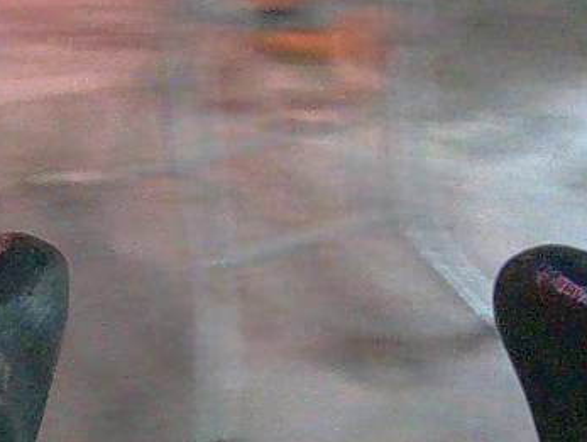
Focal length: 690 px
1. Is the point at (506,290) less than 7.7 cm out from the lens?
No
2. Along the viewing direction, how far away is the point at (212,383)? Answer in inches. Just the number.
36.8
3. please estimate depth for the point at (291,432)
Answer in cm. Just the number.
90.2
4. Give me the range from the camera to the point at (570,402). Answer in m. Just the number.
0.083
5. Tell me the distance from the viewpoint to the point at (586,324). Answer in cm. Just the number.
7.9
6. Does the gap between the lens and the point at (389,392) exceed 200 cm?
No
